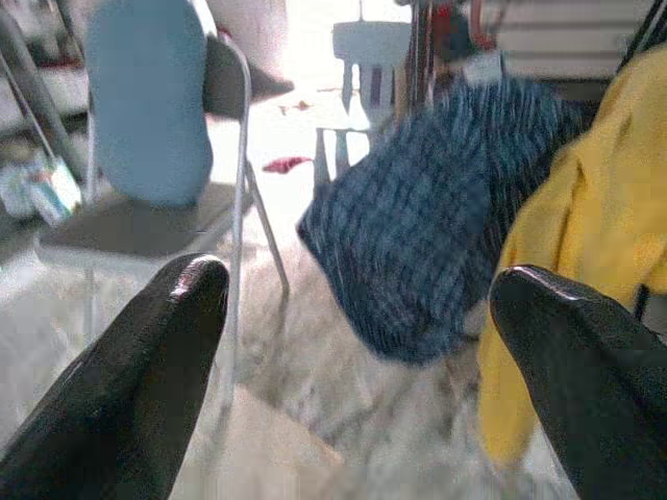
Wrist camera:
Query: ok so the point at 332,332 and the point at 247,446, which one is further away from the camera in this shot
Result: point at 332,332
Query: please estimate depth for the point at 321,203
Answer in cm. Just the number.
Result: 38.4
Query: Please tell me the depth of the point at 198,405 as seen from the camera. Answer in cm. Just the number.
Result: 8.6
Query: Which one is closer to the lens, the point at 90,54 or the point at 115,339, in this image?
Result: point at 115,339
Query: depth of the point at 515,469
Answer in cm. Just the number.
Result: 84.3
